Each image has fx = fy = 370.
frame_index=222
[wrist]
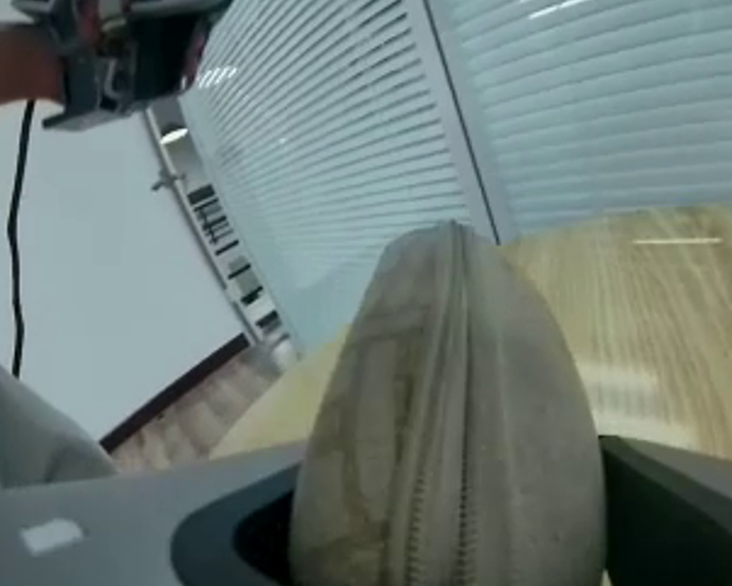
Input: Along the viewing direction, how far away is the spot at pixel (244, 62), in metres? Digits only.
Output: 0.805
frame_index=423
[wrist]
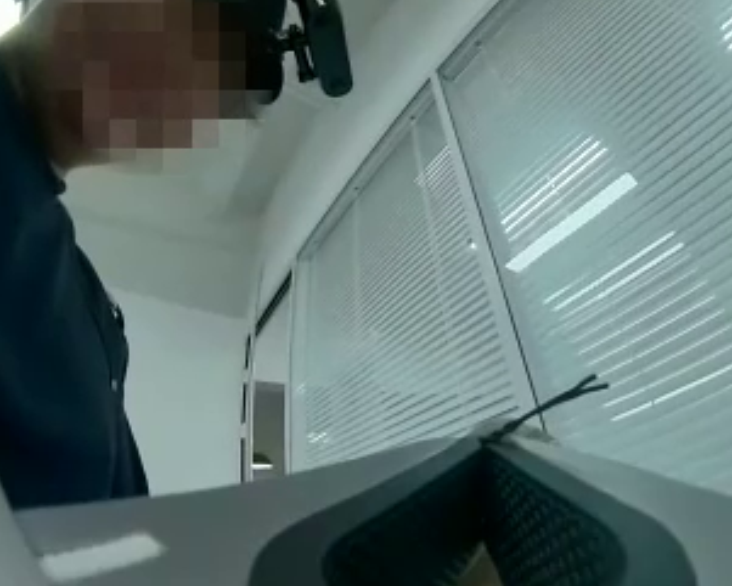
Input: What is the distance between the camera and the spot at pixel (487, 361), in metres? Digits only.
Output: 0.617
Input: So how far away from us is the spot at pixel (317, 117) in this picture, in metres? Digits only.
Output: 2.269
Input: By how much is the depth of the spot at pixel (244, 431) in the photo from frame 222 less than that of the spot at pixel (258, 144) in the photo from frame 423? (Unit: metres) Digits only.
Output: 2.153
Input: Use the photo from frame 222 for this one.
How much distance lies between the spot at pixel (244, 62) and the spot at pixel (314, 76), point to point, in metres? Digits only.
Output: 0.300
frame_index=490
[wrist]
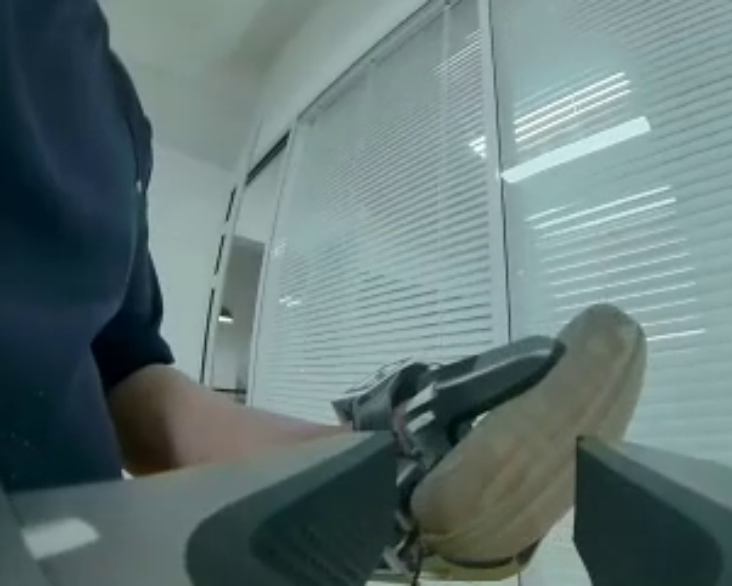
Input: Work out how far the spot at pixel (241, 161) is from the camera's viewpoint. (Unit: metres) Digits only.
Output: 2.494
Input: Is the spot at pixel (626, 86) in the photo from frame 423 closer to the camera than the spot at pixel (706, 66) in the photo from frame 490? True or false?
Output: False.
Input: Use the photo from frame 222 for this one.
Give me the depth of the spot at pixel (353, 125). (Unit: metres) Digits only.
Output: 0.622
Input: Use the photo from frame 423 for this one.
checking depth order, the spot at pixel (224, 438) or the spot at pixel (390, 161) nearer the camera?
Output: spot at pixel (390, 161)
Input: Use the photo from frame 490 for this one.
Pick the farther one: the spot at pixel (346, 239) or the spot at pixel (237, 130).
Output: spot at pixel (237, 130)
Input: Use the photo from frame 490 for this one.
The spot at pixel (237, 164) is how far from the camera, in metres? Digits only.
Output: 2.472
